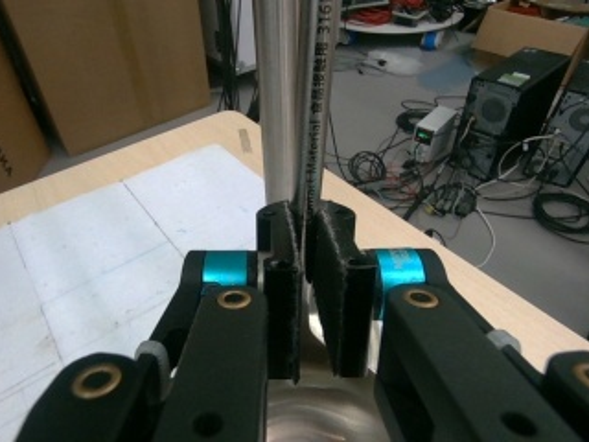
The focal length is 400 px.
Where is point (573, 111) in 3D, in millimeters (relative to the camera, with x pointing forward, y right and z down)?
(1361, 895, -353)

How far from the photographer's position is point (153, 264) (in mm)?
364

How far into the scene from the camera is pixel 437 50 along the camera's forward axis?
256.6cm

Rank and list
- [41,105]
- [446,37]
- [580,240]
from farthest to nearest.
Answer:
[446,37] > [41,105] > [580,240]

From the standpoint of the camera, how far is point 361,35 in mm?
2778

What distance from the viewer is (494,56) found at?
231.0 centimetres

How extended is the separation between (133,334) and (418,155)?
148.0cm

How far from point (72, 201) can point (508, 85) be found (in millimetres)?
1374

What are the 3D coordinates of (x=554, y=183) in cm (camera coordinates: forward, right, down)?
(152.1, 93.7, -13.6)

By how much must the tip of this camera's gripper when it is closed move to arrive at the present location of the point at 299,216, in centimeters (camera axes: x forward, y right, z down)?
(-1.0, 0.2, -0.8)

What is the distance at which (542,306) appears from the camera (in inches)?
45.28

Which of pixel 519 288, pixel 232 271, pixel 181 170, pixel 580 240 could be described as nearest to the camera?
pixel 232 271

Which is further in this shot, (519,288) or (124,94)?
(124,94)

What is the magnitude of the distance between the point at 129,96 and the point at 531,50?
1.582 m

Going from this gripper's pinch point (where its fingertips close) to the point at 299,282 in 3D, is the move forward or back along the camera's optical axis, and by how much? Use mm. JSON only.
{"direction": "back", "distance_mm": 32}

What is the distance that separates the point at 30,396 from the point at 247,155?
35.2 centimetres

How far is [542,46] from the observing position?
2.089m

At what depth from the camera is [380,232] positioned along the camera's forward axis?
418 millimetres

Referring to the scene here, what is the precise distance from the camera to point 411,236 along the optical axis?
0.416m

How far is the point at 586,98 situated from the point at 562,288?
609 mm

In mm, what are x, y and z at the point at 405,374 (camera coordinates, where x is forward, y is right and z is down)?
(68, 18, 26)

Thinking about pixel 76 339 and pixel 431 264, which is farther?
pixel 76 339

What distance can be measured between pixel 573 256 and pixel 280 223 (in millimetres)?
1465

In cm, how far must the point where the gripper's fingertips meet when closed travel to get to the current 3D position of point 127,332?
25.2

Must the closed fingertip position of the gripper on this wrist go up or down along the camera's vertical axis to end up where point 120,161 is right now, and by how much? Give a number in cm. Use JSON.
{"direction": "up", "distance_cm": 8.6}

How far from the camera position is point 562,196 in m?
1.463

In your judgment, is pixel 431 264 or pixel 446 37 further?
pixel 446 37
